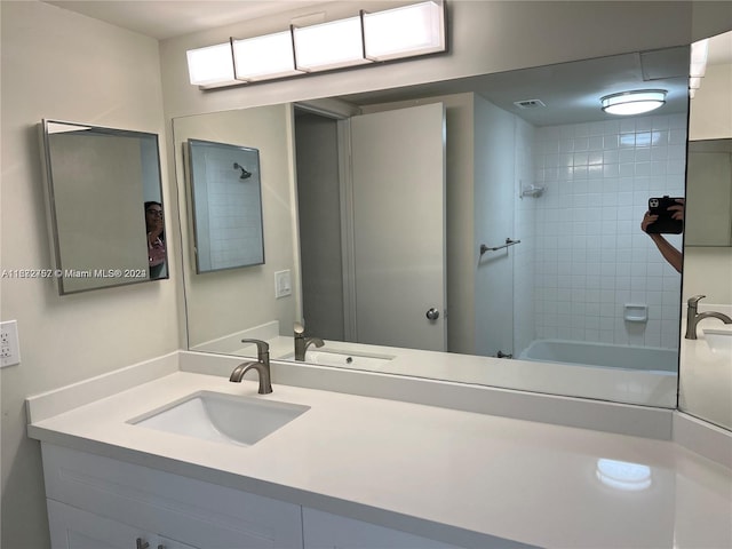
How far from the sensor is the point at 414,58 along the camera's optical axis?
1.57 m

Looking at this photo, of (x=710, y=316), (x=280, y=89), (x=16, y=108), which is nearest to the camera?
(x=710, y=316)

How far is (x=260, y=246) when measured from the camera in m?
1.96

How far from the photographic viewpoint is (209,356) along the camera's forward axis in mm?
2010

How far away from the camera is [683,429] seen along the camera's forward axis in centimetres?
130

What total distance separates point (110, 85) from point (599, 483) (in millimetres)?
1886

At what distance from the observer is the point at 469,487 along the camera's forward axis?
3.70 feet

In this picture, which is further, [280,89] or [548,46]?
[280,89]

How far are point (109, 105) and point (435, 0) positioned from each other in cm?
113

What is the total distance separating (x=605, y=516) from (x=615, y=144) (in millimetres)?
907

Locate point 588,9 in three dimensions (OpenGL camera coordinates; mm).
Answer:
(567, 675, -1329)

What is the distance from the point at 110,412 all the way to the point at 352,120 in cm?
122

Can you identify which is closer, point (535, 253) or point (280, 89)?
point (535, 253)

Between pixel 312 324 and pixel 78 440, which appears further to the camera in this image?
pixel 312 324

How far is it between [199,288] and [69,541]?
0.92m

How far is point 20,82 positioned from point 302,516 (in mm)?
1436

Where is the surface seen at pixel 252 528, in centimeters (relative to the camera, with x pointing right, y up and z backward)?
(-27, -60, -124)

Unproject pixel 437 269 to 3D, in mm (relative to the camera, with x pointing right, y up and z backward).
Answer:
(231, 17, -1683)

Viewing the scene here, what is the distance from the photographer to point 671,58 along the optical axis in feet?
4.17

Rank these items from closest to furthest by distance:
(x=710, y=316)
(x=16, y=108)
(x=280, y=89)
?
(x=710, y=316) → (x=16, y=108) → (x=280, y=89)

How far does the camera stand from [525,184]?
1495 mm

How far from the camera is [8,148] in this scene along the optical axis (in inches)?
58.9

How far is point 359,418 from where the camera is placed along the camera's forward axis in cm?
153
